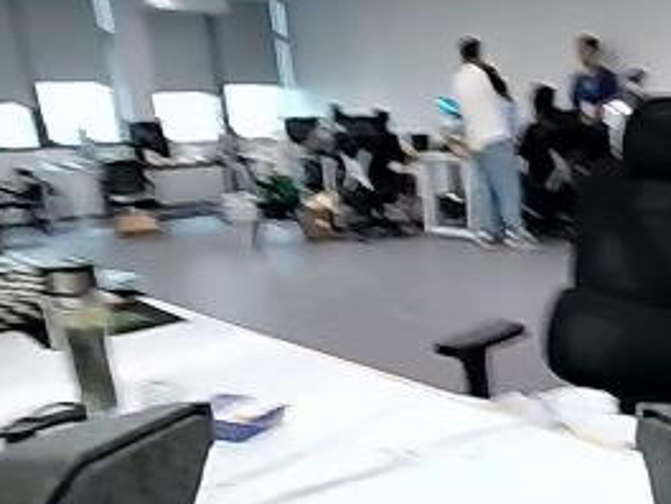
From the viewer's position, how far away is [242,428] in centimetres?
74.0

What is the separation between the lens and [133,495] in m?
0.077

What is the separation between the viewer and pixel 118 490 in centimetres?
7.5

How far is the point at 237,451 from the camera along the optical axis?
71.2 cm

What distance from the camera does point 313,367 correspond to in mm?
919

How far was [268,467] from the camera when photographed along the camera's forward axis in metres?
0.670

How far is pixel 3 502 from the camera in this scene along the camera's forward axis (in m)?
0.067
